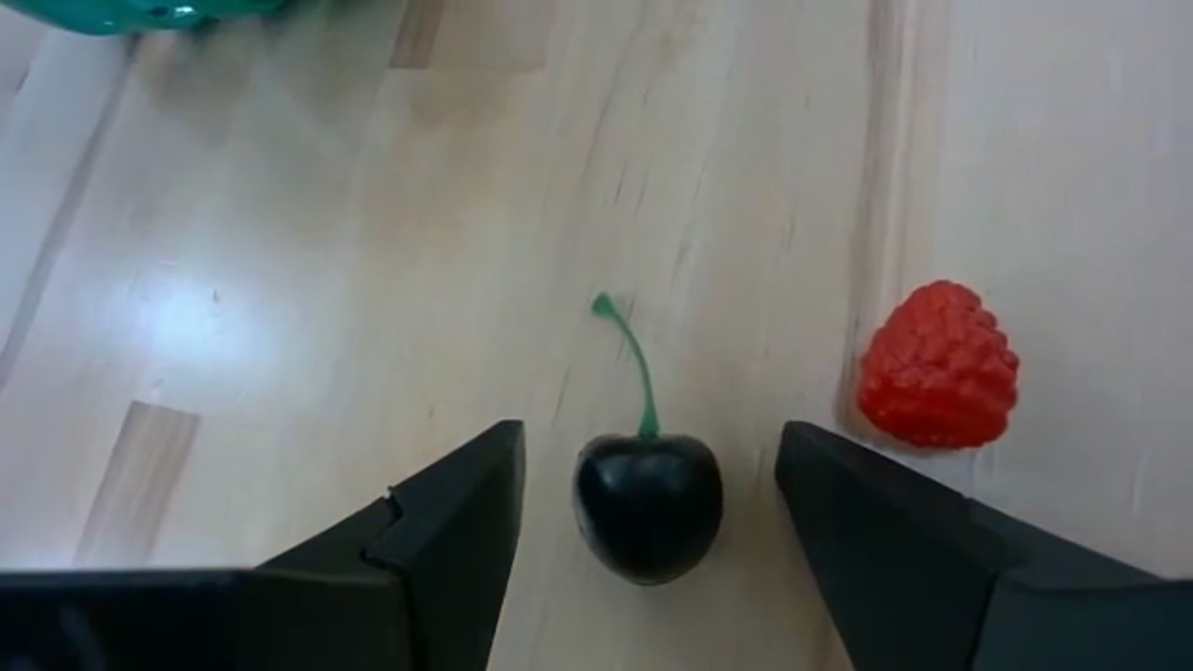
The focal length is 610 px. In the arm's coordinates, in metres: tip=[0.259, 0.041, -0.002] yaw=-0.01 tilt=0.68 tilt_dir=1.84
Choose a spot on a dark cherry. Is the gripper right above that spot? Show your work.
Dark cherry: pixel (647, 506)
Spot straight below the gripper: (657, 447)
Error right in the picture ~ 0.000 m
Error up in the picture ~ -0.011 m
Picture right, in the arm's axes = (cos(yaw), sin(yaw)) = (cos(-0.01), sin(-0.01)) = (1.000, -0.010)
Picture up, in the arm's axes = (-sin(yaw), cos(yaw)) = (0.010, 1.000)
Move = error right * picture right + error up * picture up = 0.000 * (1.000, -0.010) + (-0.011) * (0.010, 1.000) = (0.000, -0.011) m
Goal = tip + move = (0.259, 0.041) + (0.000, -0.011) = (0.259, 0.030) m
Distance to move = sqrt(0.000**2 + (-0.011)**2) = 0.011 m
Lined up (within 0.02 m)? 0.011 < 0.02, so yes
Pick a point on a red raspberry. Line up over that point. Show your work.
Red raspberry: pixel (938, 368)
Spot straight below the gripper: (657, 447)
Error right in the picture ~ 0.044 m
Error up in the picture ~ 0.008 m
Picture right, in the arm's axes = (cos(yaw), sin(yaw)) = (cos(-0.01), sin(-0.01)) = (1.000, -0.010)
Picture up, in the arm's axes = (-sin(yaw), cos(yaw)) = (0.010, 1.000)
Move = error right * picture right + error up * picture up = 0.044 * (1.000, -0.010) + 0.008 * (0.010, 1.000) = (0.044, 0.008) m
Goal = tip + move = (0.259, 0.041) + (0.044, 0.008) = (0.303, 0.049) m
Distance to move = sqrt(0.044**2 + 0.008**2) = 0.045 m
Lined up before the move (within 0.02 m)? 0.045 >= 0.02, so no
